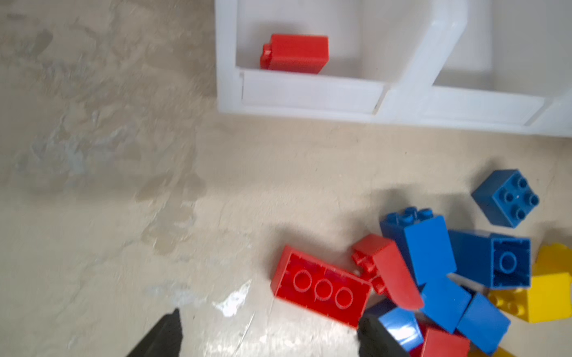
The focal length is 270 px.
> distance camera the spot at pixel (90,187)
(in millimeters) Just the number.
183
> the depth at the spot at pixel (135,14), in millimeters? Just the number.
193
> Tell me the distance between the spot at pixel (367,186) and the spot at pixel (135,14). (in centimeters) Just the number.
21.1
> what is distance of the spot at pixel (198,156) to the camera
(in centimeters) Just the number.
19.8
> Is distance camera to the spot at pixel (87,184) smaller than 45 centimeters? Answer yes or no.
Yes.
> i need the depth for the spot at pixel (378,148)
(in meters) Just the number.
0.225
